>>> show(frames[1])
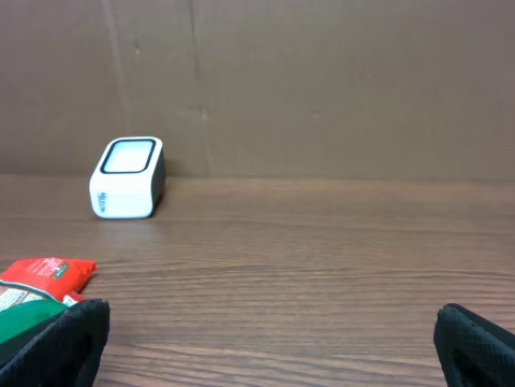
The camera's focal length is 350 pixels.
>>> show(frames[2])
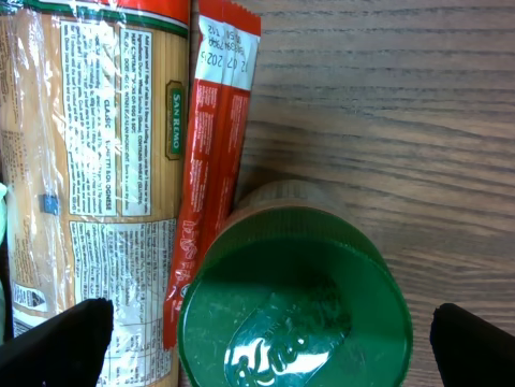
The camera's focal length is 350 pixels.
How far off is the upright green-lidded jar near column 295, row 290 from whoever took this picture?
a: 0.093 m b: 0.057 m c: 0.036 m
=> a: 0.093 m
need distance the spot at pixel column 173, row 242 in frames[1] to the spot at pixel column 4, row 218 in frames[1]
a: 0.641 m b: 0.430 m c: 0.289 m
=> c: 0.289 m
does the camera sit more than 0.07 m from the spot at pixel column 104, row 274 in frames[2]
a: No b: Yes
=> b: Yes
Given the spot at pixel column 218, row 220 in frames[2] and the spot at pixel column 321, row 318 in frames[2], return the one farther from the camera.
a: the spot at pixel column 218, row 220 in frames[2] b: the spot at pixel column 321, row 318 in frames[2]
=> a: the spot at pixel column 218, row 220 in frames[2]
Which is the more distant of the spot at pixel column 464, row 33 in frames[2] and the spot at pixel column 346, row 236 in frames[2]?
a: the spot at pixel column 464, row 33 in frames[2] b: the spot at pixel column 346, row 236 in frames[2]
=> a: the spot at pixel column 464, row 33 in frames[2]
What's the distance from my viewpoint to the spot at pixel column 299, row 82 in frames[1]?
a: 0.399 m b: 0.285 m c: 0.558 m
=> c: 0.558 m
